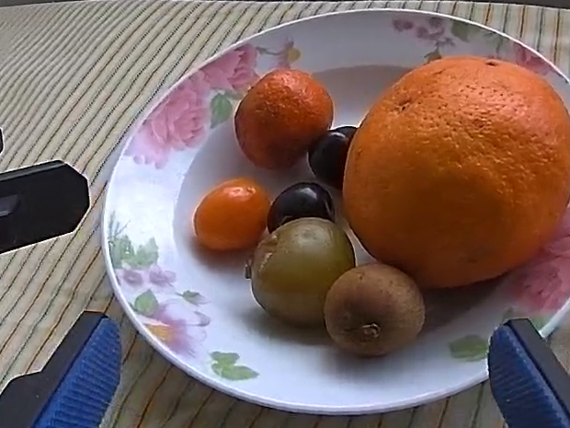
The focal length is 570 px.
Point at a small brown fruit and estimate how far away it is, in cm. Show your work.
Pixel: (376, 305)
Endpoints: (324, 310), (424, 310)
Apparent size = 424 - 324 = 100 px
Actual size ≈ 2.6 cm
Distance from the camera = focal length × actual size / apparent size = 570 × 2.6 / 100 = 14.8 cm
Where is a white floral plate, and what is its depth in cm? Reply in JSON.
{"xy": [192, 305], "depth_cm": 17.4}
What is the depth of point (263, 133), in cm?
21.0
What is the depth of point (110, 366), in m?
0.106
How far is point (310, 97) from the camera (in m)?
0.209
